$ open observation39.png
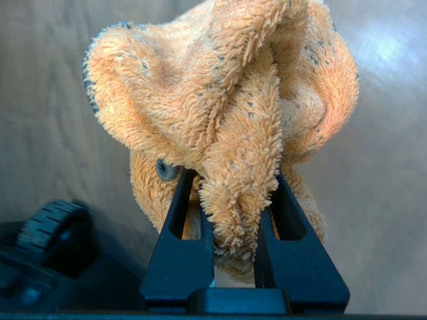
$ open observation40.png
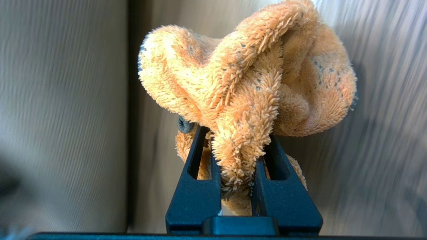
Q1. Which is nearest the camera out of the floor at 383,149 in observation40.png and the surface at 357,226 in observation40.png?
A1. the floor at 383,149 in observation40.png

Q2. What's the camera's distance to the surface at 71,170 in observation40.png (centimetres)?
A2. 26.8 cm

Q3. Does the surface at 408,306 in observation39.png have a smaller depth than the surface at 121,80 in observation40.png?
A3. no

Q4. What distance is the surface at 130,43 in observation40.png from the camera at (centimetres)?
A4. 25.1 cm

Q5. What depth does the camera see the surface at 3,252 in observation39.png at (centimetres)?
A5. 39.6 cm

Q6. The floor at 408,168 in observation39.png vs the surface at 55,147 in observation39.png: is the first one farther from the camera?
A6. no

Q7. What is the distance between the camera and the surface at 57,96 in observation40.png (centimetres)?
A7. 21.3 cm

